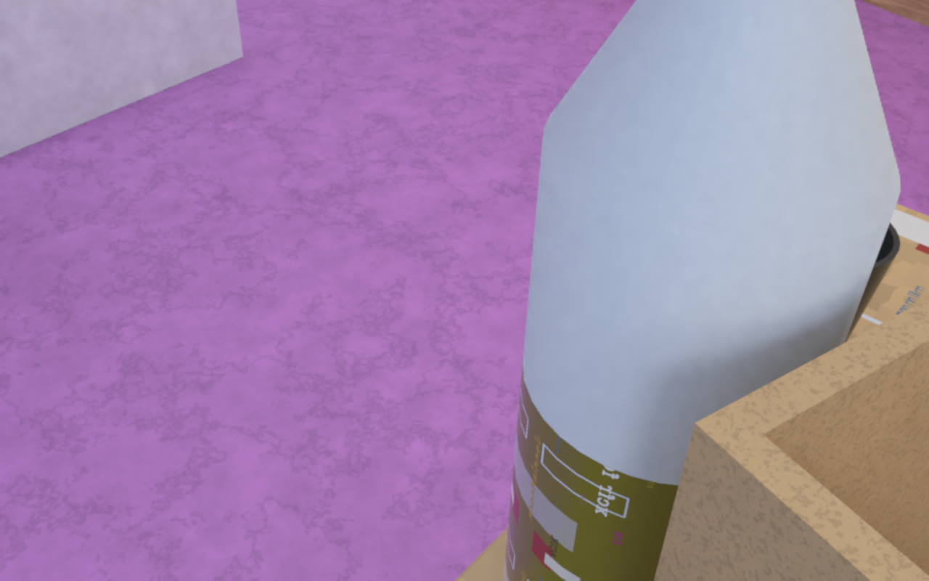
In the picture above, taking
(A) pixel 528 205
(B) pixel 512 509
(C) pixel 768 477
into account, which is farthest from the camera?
(A) pixel 528 205

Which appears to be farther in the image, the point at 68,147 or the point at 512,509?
the point at 68,147

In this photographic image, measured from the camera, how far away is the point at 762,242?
0.205 meters

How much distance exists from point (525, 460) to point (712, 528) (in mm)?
108

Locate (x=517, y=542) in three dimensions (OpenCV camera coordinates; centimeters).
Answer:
(1.8, 8.5, 32.1)

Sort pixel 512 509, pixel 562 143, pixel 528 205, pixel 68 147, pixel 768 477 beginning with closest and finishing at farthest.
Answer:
pixel 768 477, pixel 562 143, pixel 512 509, pixel 528 205, pixel 68 147

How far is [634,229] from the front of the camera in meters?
0.212

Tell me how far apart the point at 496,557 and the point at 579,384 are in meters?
0.193

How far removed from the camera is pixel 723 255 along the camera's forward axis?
20.7 centimetres

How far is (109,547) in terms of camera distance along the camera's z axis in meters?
1.218

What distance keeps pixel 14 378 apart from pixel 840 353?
4.817 feet

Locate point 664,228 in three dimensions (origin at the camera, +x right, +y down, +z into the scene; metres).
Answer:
(0.044, -0.014, 0.209)

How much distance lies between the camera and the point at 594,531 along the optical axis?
0.278 m

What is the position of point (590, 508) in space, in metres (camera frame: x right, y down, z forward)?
(0.036, 0.062, 0.273)

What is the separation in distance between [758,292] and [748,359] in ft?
0.068

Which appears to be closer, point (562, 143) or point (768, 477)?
point (768, 477)

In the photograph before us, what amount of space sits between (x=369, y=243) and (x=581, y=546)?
58.09 inches

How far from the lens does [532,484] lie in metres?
0.294

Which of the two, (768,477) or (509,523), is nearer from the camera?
(768,477)

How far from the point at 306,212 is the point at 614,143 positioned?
1.633 m

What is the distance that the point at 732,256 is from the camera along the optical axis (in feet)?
0.678

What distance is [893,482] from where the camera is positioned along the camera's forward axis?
0.248 meters

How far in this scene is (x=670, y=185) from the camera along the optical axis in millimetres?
207
